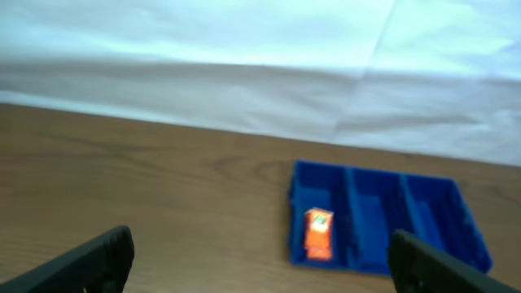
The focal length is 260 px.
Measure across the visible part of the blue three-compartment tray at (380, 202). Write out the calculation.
Actual size ≈ 29.8 cm
Edges: (291, 212), (479, 233)
Size in the image = √((479 − 291)² + (233 − 212)²) = 189 px
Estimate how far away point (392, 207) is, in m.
0.479
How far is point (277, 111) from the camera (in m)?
0.556
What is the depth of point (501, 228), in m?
0.522
